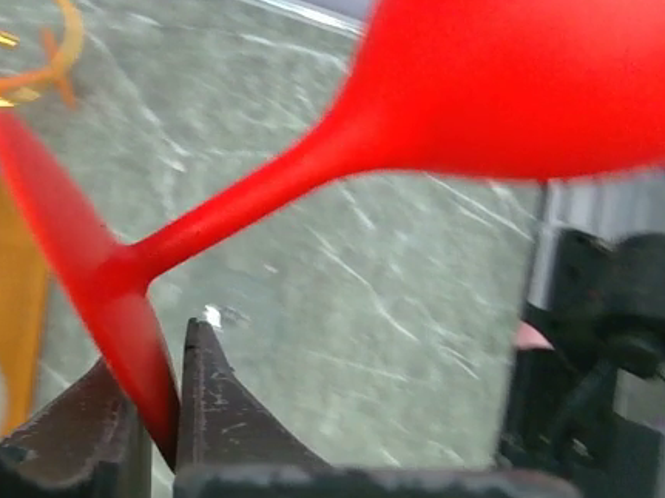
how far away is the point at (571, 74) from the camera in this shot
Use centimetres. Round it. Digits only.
12

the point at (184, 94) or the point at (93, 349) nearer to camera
point at (93, 349)

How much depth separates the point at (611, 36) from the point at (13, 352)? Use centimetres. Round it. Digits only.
35

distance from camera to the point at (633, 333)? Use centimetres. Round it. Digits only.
49

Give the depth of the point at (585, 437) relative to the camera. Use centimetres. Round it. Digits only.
57

